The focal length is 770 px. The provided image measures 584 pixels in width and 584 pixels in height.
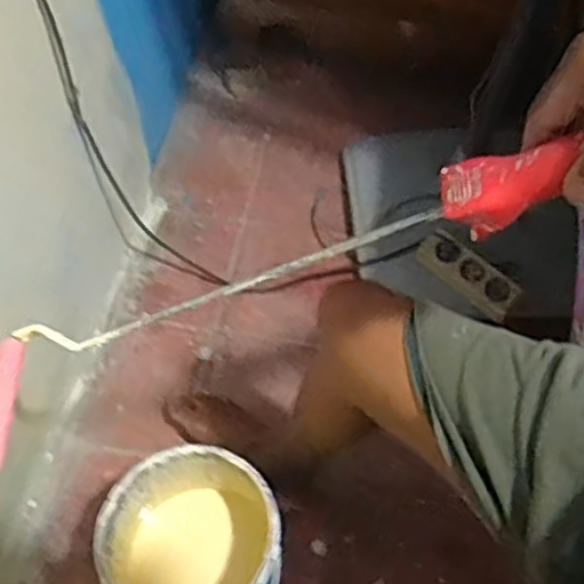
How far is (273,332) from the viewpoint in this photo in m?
1.165

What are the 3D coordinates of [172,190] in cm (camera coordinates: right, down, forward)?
(-20.2, -17.3, 130.8)

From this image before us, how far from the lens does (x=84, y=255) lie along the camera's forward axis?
3.418 ft

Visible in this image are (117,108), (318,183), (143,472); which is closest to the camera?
(143,472)

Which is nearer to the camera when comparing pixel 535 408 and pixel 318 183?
pixel 535 408

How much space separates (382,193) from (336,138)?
0.231 m

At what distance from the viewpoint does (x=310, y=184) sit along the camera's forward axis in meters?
1.312

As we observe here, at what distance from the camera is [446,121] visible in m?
1.426

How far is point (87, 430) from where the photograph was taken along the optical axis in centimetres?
109.5

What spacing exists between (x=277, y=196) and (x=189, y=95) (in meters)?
0.274

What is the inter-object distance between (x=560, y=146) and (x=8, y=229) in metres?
0.670

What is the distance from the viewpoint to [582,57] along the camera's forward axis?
1.052ft

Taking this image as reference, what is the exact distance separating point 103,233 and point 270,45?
1.757 feet

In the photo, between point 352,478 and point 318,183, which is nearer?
point 352,478

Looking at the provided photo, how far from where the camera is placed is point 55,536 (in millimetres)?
1020

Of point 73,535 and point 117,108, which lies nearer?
point 73,535

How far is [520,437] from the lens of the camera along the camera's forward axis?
503 mm

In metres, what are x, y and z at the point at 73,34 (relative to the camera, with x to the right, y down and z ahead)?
(-0.279, -0.331, 0.994)

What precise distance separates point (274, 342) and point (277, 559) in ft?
1.278

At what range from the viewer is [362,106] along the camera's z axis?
1.444 meters

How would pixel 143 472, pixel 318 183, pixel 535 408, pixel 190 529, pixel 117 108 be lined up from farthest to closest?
1. pixel 318 183
2. pixel 117 108
3. pixel 190 529
4. pixel 143 472
5. pixel 535 408

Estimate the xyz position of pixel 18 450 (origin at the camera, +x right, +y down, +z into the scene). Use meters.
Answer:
(-0.369, 0.215, 1.085)

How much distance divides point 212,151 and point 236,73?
0.189m
